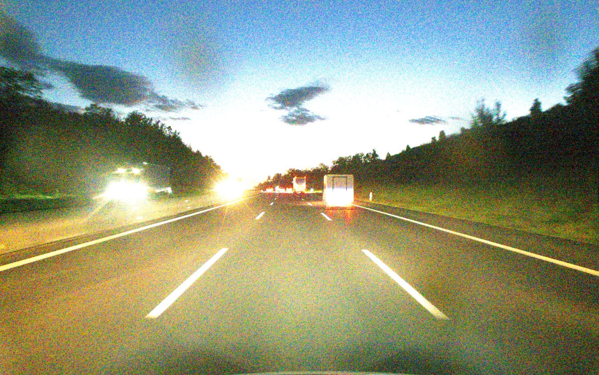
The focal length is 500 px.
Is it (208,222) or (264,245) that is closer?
(264,245)

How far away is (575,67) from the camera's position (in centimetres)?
3128

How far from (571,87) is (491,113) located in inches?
801

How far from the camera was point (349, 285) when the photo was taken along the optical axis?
8.00 metres

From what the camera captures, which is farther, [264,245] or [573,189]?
[573,189]

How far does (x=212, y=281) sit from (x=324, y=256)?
3738 millimetres

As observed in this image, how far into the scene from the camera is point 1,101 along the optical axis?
6968 centimetres

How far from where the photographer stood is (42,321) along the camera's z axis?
579cm

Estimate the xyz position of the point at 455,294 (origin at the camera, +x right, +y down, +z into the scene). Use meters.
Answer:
(2.23, 1.54, 7.43)

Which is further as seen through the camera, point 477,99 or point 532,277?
point 477,99

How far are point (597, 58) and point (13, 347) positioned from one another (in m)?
33.7

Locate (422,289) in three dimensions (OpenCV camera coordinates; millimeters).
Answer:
(1807, 1529, 7700)

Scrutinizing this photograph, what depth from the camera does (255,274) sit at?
29.1 feet

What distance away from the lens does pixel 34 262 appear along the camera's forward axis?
9.91m

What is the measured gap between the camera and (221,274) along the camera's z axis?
29.1ft

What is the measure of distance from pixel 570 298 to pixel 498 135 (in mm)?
40519

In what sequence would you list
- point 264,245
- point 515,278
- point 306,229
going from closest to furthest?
point 515,278 < point 264,245 < point 306,229

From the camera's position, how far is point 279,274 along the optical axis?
349 inches

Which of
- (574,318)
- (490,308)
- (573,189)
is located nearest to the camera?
(574,318)

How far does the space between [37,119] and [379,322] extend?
68.5 m

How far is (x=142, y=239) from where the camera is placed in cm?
1435

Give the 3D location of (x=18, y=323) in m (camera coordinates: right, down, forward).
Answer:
(-3.21, 1.48, 5.64)

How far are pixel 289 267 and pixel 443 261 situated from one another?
3405 millimetres
